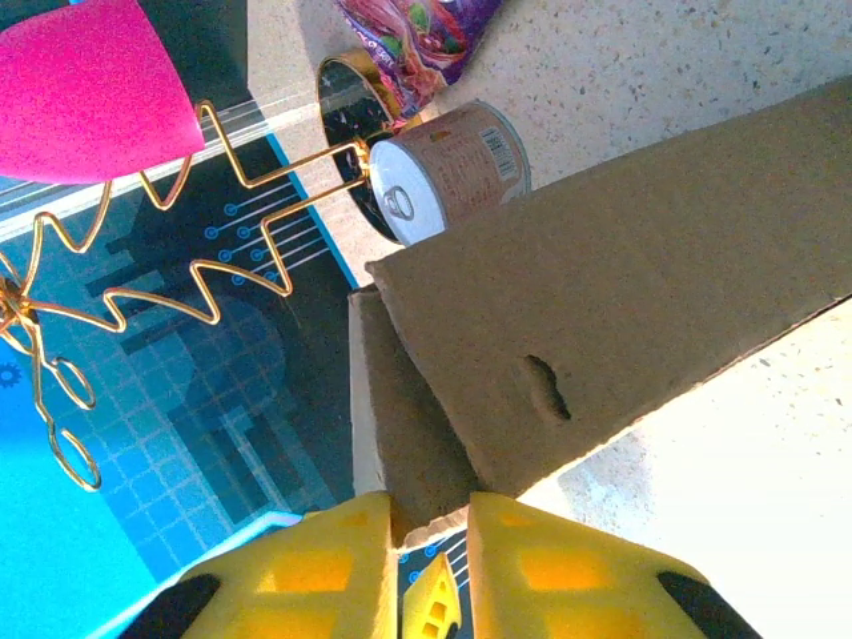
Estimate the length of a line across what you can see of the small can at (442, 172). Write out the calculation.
Physical size ≈ 9.4 cm
Opposite edges: (378, 201), (519, 139)
Apparent size = √((519 - 378)² + (201 - 139)²) = 154 px
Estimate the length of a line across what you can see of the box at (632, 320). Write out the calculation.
Physical size ≈ 5.2 cm
Opposite edges: (566, 179), (670, 399)
Apparent size = √((670 - 566)² + (399 - 179)²) = 243 px
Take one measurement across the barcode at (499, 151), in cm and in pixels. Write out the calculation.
Physical size ≈ 2.9 cm
Opposite edges: (489, 127), (511, 177)
Apparent size = √((511 - 489)² + (177 - 127)²) = 55 px
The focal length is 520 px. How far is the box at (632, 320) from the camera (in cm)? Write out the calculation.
Depth = focal length · physical size / apparent size = 520 · 5.2 / 243 = 11.1 cm
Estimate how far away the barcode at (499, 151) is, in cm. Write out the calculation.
Depth = focal length · physical size / apparent size = 520 · 2.9 / 55 = 27.4 cm
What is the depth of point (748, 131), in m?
0.128
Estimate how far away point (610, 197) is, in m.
0.114
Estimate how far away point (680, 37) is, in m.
0.185
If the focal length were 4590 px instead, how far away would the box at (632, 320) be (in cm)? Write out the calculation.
Depth = focal length · physical size / apparent size = 4590 · 5.2 / 243 = 98.2 cm
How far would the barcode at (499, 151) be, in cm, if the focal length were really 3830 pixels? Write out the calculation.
Depth = focal length · physical size / apparent size = 3830 · 2.9 / 55 = 201.9 cm
